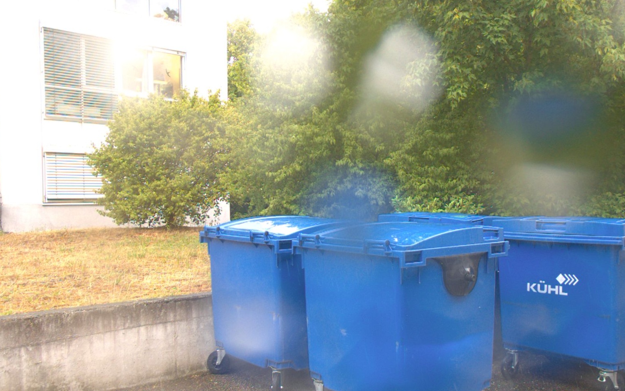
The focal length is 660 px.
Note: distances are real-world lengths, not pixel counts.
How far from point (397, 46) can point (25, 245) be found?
7.79 m

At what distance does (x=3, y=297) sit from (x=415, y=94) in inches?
258

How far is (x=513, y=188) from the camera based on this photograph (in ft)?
31.9

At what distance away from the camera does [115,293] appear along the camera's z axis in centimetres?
649

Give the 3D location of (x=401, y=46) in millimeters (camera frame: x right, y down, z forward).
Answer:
(1317, -2108, 9752)

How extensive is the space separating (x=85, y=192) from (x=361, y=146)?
10.9 m

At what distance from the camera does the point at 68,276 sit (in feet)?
25.9

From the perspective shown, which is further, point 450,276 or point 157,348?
point 157,348

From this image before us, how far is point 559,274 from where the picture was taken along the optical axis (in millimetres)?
5100

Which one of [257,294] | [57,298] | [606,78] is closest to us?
[257,294]

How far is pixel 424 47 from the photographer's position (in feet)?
30.8

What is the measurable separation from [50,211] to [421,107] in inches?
449

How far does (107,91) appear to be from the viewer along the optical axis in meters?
18.6

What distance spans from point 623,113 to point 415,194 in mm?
3398

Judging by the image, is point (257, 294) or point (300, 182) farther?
point (300, 182)

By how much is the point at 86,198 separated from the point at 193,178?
5.29m

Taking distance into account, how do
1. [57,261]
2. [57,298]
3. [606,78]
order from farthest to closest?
[57,261] → [606,78] → [57,298]

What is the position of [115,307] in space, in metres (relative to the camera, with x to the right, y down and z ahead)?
(-1.59, 0.86, 5.35)

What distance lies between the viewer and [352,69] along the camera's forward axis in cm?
984

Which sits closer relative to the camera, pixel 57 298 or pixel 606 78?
pixel 57 298

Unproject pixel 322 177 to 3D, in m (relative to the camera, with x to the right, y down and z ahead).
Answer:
(0.16, -0.27, 10.30)

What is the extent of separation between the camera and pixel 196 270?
8.06 metres

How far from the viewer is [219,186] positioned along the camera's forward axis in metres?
14.8
